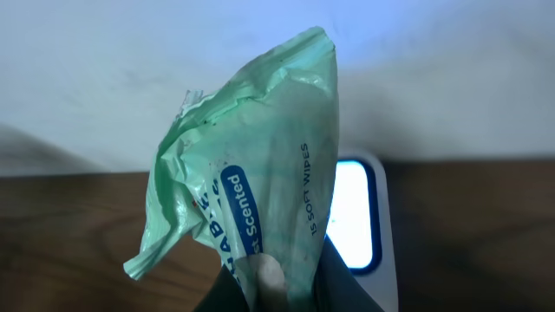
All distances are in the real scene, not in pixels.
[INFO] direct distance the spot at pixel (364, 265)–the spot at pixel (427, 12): 6.7 in
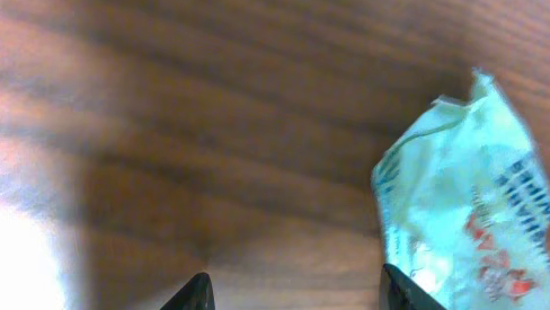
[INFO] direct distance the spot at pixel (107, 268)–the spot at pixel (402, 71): 4.5 in
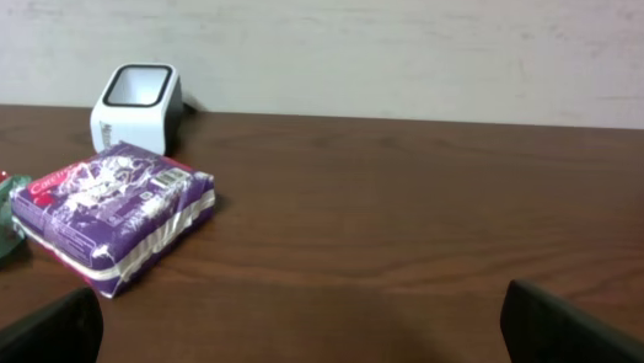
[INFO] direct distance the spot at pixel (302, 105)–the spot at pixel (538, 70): 13.3 in
